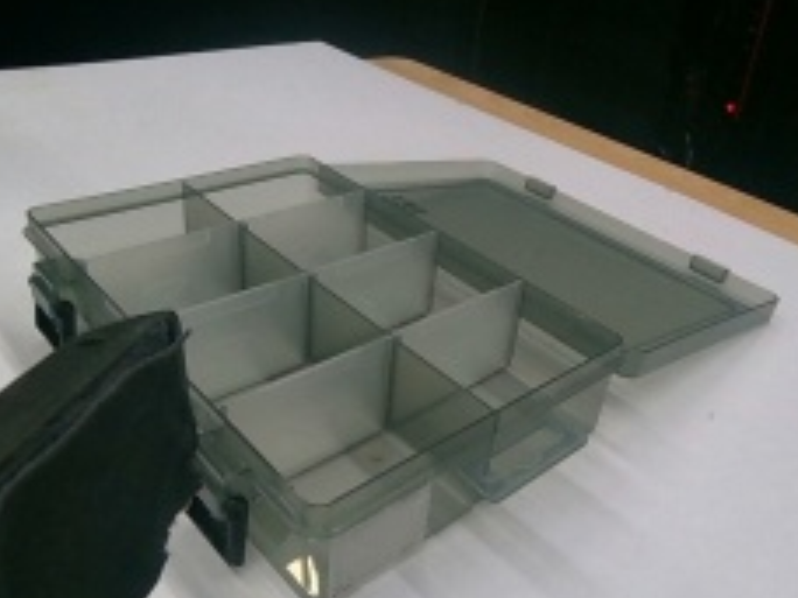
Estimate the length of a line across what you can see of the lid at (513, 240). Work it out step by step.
Actual size ≈ 20.1 cm
Edges: (361, 165), (715, 341)
Size in the image = √((715 − 361)² + (341 − 165)²) = 395 px
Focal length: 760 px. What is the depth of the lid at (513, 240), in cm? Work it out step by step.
Distance from the camera = focal length × actual size ÷ size in the image = 760 × 20.1 ÷ 395 = 38.7 cm
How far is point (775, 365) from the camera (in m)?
0.338
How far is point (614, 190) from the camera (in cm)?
49.3
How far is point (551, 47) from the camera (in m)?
1.632
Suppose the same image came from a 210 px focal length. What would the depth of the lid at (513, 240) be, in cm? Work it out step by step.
Distance from the camera = focal length × actual size ÷ size in the image = 210 × 20.1 ÷ 395 = 10.7 cm
